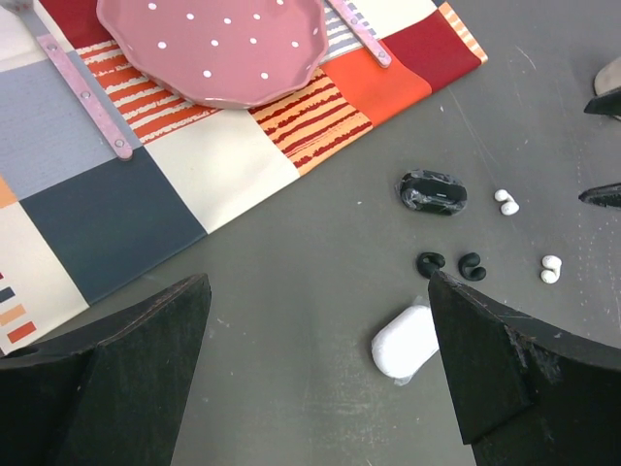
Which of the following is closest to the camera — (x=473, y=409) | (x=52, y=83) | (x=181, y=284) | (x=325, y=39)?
(x=473, y=409)

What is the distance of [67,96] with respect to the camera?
0.29 meters

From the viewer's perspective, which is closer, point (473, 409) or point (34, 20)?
point (473, 409)

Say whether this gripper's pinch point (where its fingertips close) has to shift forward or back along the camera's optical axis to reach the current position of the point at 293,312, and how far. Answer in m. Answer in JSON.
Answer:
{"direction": "forward", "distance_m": 0.146}

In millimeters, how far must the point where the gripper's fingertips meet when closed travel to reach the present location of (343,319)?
166

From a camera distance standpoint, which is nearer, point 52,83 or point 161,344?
point 161,344

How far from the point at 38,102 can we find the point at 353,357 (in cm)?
31.0

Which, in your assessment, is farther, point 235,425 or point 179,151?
point 179,151

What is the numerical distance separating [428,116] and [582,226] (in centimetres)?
21.7

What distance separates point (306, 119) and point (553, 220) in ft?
0.96

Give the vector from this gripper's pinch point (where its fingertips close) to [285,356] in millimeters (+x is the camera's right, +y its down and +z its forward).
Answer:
(-23, 73, 134)

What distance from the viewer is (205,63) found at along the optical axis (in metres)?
0.33

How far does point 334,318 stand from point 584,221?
1.069ft

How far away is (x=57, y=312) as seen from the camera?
9.71 inches

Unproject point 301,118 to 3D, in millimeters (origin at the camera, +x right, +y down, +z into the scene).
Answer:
(-13, -104, 345)

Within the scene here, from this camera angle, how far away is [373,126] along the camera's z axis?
0.36m

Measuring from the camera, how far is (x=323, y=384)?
28.6cm

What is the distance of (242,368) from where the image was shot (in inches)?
10.71

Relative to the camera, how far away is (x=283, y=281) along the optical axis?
30.0 centimetres

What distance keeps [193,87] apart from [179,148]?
54 millimetres

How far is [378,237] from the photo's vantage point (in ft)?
1.11

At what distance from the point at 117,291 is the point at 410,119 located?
1.027 feet

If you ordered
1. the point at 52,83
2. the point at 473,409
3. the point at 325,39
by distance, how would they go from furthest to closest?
1. the point at 325,39
2. the point at 52,83
3. the point at 473,409

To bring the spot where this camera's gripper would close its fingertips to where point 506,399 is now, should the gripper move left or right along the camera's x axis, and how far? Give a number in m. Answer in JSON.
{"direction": "right", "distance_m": 0.044}

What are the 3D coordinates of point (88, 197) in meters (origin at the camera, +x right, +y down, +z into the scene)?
(-0.165, -0.026, 0.274)

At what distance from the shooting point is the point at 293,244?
312mm

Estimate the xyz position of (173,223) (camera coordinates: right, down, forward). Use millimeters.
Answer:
(-108, -7, 286)
